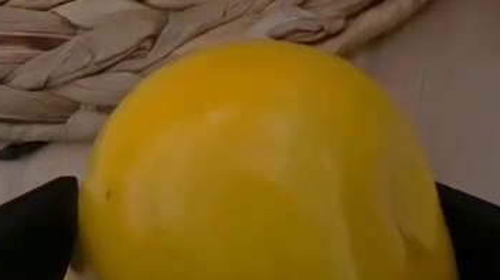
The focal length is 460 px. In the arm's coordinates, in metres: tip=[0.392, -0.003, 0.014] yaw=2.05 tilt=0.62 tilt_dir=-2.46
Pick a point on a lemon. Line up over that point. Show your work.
Lemon: pixel (259, 212)
Spot straight below the gripper: (252, 203)
Gap right in the picture ≈ 0.003 m
Gap up in the picture ≈ -0.005 m
Picture right, in the arm's axes = (cos(yaw), sin(yaw)) = (cos(2.05), sin(2.05)) = (-0.461, 0.887)
Picture up, in the arm's axes = (-sin(yaw), cos(yaw)) = (-0.887, -0.461)
Move = gap right × picture right + gap up × picture up = 0.003 × (-0.461, 0.887) + (-0.005) × (-0.887, -0.461) = (0.003, 0.005) m
New position = tip + move = (0.392, -0.003) + (0.003, 0.005) = (0.395, 0.002) m
Distance to move = √(0.003² + 0.005²) = 0.006 m
Already lined up (within 0.02 m)? 0.006 < 0.02, so yes
